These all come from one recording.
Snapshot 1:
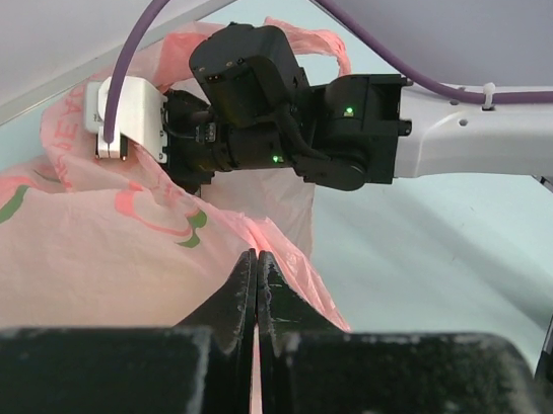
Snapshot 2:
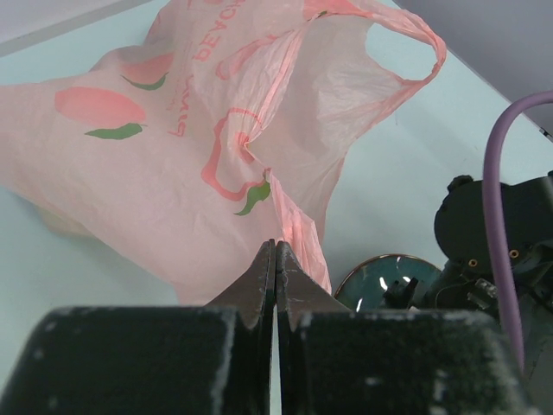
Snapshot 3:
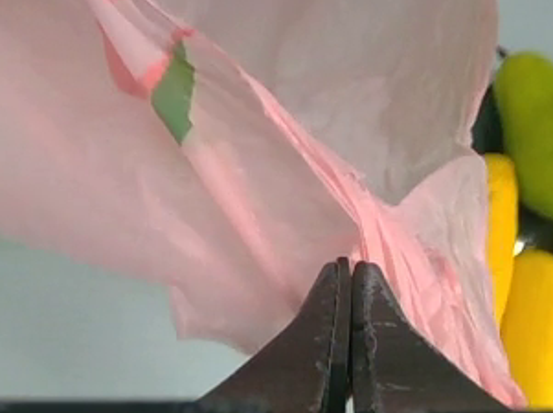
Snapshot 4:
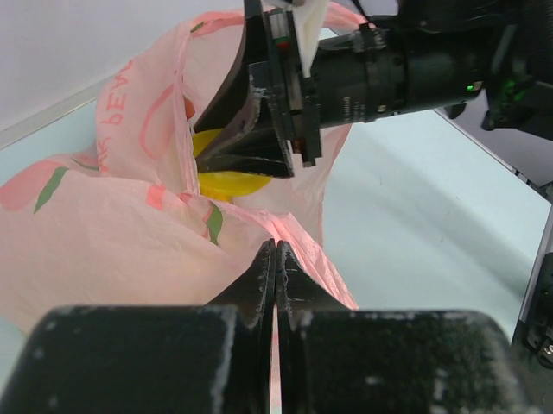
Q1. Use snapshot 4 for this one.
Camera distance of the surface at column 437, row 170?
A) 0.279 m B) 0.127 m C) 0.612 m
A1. C

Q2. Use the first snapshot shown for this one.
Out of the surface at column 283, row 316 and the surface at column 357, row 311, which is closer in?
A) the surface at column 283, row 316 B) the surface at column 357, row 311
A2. A

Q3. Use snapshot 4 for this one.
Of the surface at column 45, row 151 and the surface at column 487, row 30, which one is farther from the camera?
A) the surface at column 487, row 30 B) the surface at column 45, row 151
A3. B

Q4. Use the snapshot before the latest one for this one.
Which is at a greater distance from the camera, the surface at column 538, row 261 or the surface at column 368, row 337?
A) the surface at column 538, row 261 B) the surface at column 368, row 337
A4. A

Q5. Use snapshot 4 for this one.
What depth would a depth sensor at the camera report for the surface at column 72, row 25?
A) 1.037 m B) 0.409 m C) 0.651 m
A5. B

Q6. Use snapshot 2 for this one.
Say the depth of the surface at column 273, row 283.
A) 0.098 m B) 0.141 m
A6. A

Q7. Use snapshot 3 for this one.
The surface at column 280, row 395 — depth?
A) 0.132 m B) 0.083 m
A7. B

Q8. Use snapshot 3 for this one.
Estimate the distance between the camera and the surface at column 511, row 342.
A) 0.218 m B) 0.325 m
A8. B

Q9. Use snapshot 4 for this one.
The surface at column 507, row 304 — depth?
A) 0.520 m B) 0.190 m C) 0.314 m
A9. A

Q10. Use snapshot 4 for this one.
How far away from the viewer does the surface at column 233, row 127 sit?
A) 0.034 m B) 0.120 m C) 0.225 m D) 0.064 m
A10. C

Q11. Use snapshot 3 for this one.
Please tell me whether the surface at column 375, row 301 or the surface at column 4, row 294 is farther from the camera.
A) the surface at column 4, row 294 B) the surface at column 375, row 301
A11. A

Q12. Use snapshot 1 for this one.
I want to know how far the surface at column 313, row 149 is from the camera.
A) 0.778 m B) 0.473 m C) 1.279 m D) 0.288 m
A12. D

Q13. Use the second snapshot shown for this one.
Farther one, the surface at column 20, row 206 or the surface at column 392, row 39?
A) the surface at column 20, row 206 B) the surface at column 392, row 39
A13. B

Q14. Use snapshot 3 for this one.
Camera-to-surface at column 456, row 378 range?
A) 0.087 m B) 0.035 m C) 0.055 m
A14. A

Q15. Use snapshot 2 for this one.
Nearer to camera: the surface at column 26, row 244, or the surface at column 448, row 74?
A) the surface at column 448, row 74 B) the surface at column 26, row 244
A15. B

